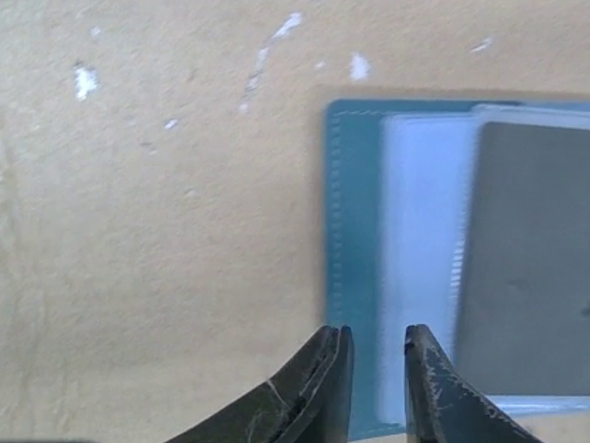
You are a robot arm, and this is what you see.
> The spot at pixel column 231, row 171 — depth in cm? Leave out the unit.
17.5
> Camera-to-spot at pixel column 239, row 353 range in cm? Leave out the unit.
18.5
> What's the distance to the spot at pixel column 133, row 418 from the camera position in cm? Leave out the unit.
18.7
